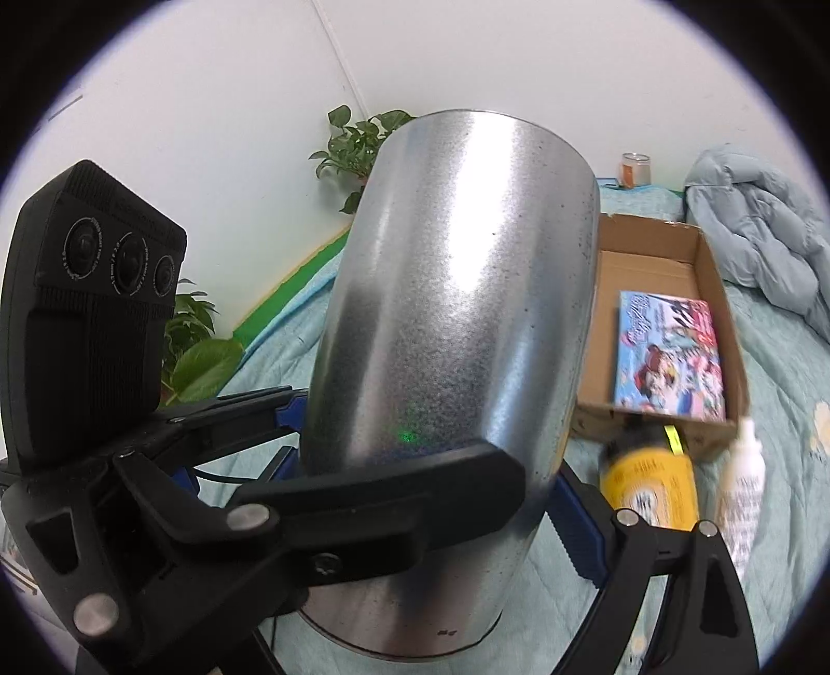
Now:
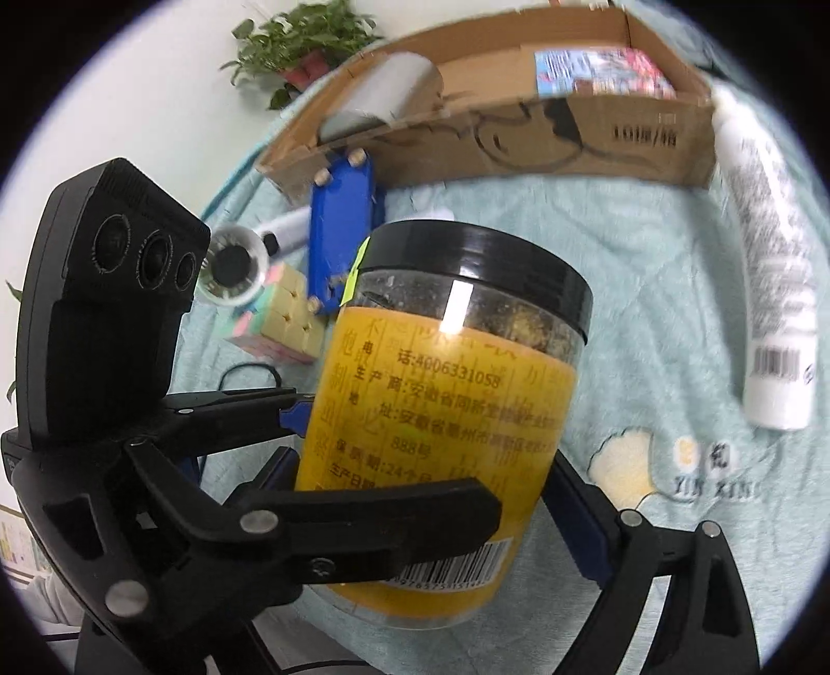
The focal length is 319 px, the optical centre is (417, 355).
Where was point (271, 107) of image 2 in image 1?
[344, 209]
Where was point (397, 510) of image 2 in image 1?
on the gripper
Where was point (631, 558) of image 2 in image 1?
on the gripper
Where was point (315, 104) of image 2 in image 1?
hidden
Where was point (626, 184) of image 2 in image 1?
hidden
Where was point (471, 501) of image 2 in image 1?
on the gripper
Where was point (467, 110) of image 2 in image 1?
hidden
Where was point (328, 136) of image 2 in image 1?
hidden
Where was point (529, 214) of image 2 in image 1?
hidden
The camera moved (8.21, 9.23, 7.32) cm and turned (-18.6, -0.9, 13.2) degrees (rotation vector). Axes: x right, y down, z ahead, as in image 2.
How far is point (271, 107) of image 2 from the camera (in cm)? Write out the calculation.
In image 1: (344, 209)
Lens distortion: too large to triangulate
Estimated depth ≈ 70.9 cm
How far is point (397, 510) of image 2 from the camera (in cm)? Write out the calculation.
In image 1: it moves with the camera, so can't triangulate
Estimated depth ≈ 5.8 cm
